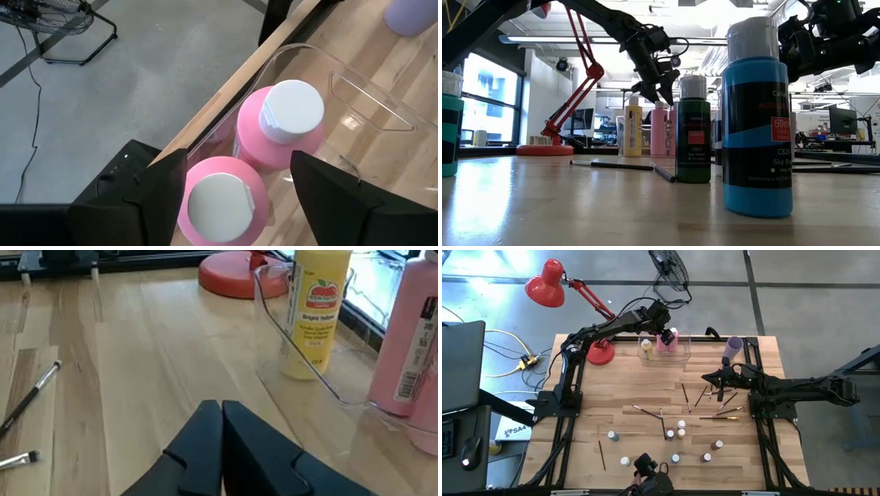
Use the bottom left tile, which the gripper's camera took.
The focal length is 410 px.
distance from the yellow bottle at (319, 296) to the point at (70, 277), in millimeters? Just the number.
431
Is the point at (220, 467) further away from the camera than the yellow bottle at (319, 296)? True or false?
False.
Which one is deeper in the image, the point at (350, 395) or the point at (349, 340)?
point at (349, 340)
